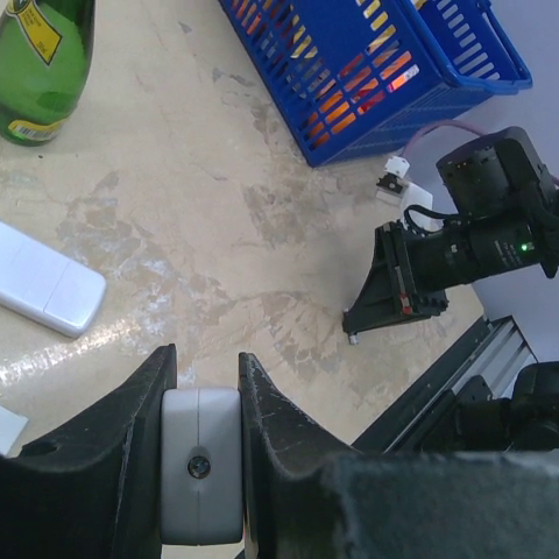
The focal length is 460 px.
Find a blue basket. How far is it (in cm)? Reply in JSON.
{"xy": [358, 72], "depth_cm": 50.3}
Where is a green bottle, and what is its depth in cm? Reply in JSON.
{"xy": [42, 41], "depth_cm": 29.3}
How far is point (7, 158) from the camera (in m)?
0.367
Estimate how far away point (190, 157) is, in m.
0.484
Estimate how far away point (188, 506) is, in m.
0.099
